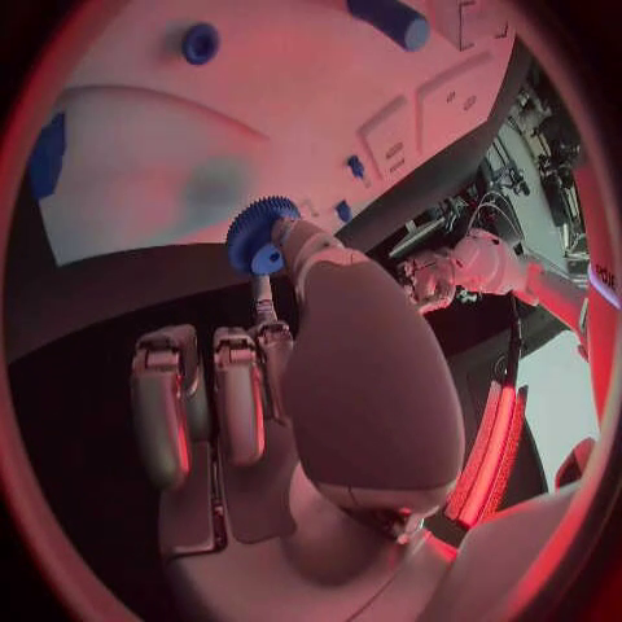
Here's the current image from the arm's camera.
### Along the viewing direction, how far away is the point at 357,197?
24.4 cm

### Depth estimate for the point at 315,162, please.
14.3 cm

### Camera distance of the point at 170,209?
10.2 cm

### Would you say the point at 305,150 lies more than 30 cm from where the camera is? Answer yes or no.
no

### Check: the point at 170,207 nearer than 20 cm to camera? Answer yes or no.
yes

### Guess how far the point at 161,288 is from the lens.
18.4 cm

